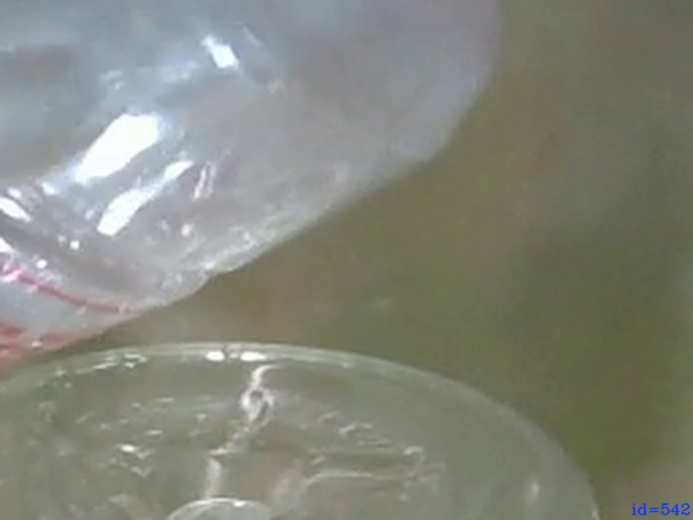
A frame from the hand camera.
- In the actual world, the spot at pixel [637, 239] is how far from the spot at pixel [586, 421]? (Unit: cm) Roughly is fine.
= 2
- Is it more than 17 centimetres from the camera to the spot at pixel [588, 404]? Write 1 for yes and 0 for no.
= 0
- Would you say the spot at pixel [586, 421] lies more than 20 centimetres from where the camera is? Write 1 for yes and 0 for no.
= 0
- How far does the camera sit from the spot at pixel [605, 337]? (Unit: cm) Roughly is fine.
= 11
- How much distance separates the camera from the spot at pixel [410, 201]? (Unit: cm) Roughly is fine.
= 11
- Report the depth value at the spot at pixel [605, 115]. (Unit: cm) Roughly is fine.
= 11
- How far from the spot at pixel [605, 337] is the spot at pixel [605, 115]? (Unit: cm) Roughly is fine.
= 2
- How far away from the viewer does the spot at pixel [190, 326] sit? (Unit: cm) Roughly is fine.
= 12
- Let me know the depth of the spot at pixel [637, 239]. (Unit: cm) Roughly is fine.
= 11
